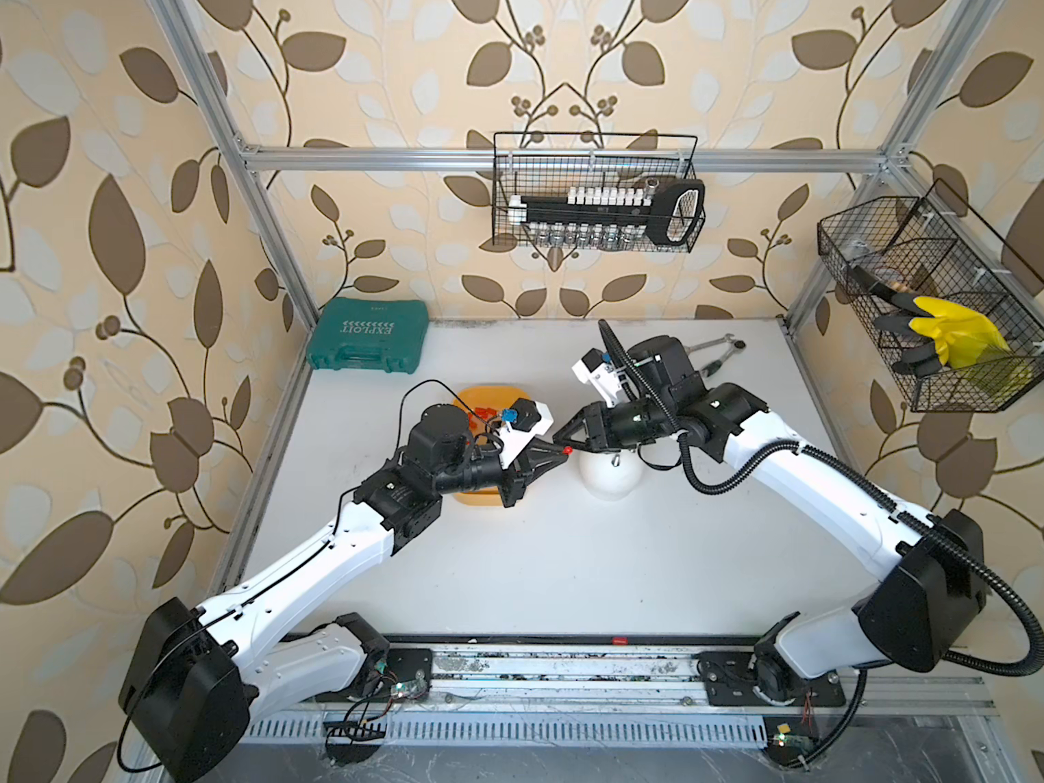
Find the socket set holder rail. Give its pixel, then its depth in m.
(671, 210), 0.850 m
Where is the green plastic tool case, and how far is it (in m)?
(392, 336), 1.134 m
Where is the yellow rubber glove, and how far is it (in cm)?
(961, 336), 69.9 cm
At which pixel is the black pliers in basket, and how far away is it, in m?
(919, 363), 0.652 m
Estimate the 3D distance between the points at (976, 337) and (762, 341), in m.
0.511
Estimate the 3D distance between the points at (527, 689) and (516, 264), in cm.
81.7
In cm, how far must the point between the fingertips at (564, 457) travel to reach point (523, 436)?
11.4
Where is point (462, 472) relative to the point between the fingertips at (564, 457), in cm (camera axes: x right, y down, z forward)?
-13.4, 0.5, -8.3
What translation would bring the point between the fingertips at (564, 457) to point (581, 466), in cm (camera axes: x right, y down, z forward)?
4.7, 5.3, 20.8
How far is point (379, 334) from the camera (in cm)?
113.4
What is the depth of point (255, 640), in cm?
42.3
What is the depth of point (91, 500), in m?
0.648
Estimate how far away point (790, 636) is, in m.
0.623
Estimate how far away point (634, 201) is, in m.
0.839
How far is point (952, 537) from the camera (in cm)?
42.5
